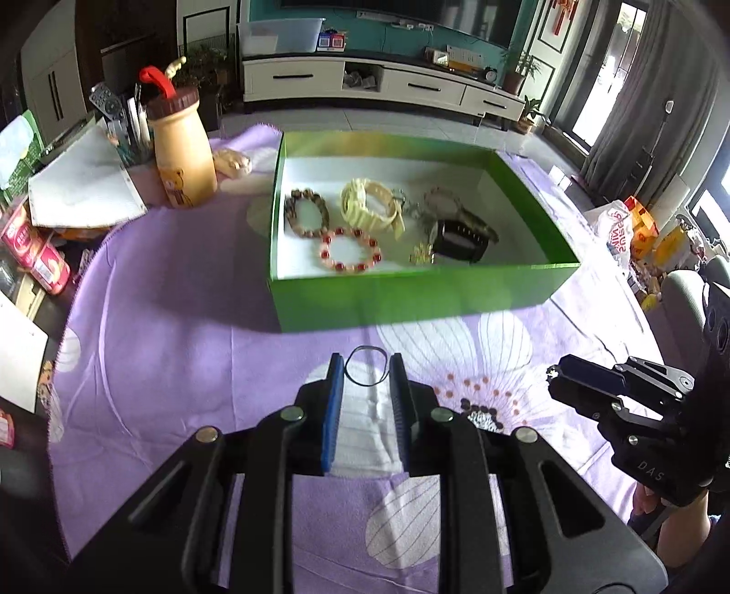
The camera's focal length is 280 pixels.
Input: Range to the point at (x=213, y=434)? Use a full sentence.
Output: The point at (x=213, y=434) has a depth from the camera of 7 cm.
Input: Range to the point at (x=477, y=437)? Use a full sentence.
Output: The point at (x=477, y=437) has a depth from the camera of 7 cm.
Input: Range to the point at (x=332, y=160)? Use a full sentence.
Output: The point at (x=332, y=160) has a depth from the camera of 31 cm.
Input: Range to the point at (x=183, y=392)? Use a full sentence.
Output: The point at (x=183, y=392) has a depth from the camera of 17 cm.
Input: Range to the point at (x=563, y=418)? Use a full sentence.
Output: The point at (x=563, y=418) has a depth from the camera of 20 cm.
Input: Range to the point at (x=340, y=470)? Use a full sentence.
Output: The point at (x=340, y=470) has a depth from the camera of 16 cm.
